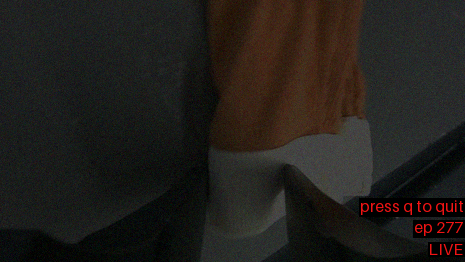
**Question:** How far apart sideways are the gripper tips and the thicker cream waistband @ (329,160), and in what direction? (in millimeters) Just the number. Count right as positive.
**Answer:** 40

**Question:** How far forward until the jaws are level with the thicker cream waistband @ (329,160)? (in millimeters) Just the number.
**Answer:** 10

